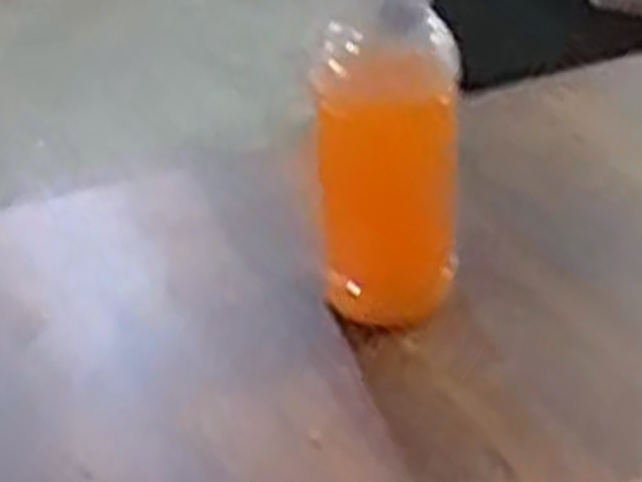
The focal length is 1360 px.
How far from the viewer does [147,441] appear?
0.598 meters

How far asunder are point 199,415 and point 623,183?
0.990ft

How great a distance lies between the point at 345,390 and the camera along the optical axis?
60.6 cm

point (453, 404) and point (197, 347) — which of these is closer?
point (453, 404)

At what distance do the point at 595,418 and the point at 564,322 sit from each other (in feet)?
0.199

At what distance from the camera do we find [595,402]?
59.1 cm

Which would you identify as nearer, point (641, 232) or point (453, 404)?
point (453, 404)

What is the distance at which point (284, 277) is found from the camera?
68.6cm

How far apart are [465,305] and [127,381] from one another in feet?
0.545

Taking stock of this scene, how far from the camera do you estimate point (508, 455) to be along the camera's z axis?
1.864 ft

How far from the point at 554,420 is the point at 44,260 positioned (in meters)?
0.296

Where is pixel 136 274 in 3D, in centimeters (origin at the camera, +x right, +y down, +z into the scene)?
(-9.7, 1.8, 71.9)

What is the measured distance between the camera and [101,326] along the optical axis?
0.673 metres

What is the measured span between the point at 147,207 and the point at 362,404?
24.1 cm

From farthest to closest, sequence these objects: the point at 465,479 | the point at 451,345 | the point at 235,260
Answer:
1. the point at 235,260
2. the point at 451,345
3. the point at 465,479

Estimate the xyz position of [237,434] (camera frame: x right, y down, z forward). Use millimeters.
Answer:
(-37, 85, 595)

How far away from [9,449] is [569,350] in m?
0.254

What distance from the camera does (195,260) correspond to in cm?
71.9

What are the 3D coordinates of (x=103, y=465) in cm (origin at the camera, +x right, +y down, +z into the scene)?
(-9.4, 9.7, 58.5)

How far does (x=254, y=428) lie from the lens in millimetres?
596

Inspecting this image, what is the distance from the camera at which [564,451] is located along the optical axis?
566 mm

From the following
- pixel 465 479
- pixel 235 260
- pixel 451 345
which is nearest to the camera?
pixel 465 479
